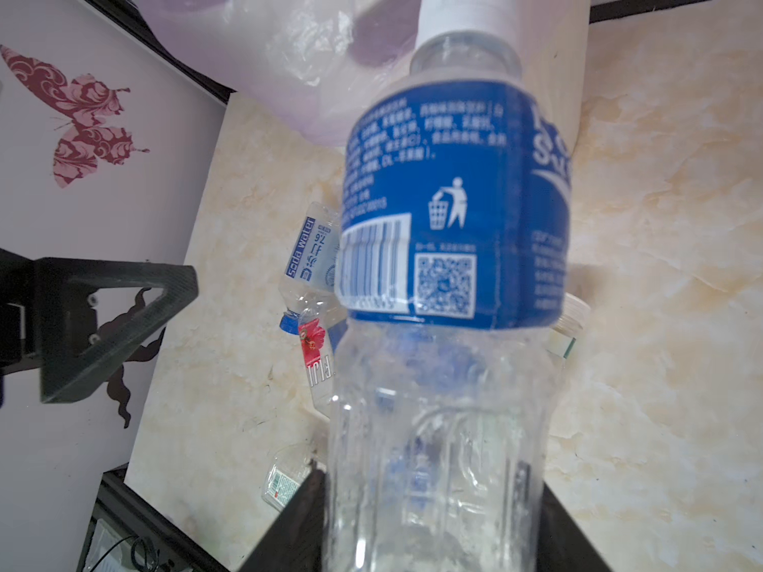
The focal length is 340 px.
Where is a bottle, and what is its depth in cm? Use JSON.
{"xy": [449, 263], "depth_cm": 6.5}
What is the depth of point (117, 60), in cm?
57.2
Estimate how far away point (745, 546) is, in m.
0.255
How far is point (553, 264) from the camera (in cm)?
7.2
